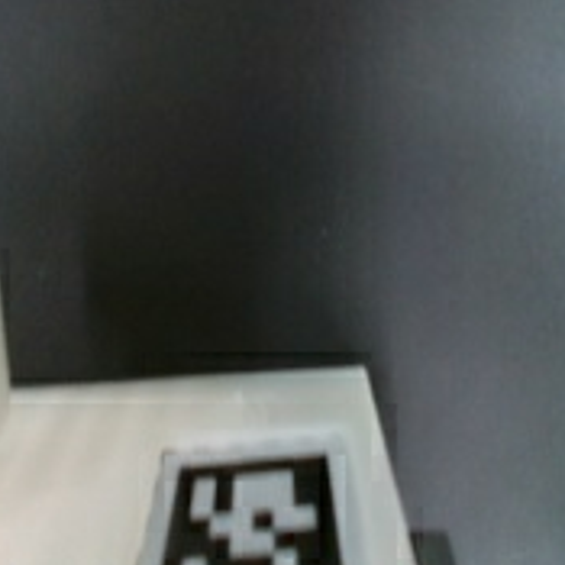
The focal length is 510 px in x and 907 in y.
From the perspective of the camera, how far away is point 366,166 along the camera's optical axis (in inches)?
3.16

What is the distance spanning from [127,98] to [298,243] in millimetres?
29

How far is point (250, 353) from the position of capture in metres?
0.085

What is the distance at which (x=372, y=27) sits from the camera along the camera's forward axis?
0.253ft

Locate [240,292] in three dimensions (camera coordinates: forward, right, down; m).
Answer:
(0.083, -0.007, 0.001)

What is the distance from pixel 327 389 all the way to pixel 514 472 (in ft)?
0.117

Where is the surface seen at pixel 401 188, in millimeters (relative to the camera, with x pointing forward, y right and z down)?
(81, 19, -8)

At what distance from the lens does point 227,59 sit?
7.7 cm

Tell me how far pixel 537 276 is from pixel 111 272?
0.070m

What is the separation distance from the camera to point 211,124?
79mm

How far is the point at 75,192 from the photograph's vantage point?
8.0 centimetres

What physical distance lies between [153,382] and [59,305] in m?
0.016

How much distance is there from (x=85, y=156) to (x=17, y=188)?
0.42 inches

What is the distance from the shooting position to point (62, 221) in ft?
0.264

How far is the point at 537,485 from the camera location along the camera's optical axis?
9.0 cm

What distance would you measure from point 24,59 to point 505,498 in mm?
89

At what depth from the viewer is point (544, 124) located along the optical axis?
3.15 inches

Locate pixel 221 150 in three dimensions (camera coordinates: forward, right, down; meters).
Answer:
(0.079, -0.009, -0.012)
